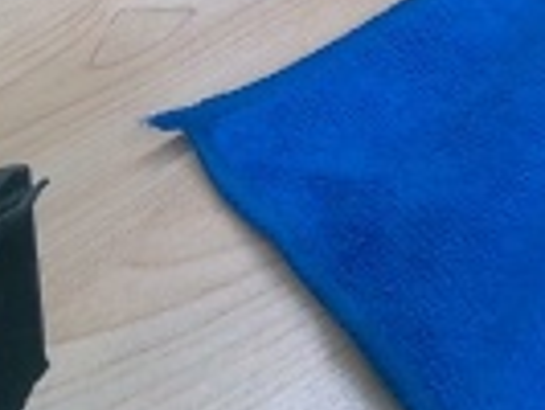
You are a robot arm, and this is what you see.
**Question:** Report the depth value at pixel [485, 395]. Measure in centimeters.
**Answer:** 17.8

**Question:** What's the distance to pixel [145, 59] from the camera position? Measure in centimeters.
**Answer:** 22.1

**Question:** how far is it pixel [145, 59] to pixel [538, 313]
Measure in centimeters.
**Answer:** 11.1

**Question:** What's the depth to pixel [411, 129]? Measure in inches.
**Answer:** 8.3

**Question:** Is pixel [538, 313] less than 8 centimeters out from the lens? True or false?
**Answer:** false

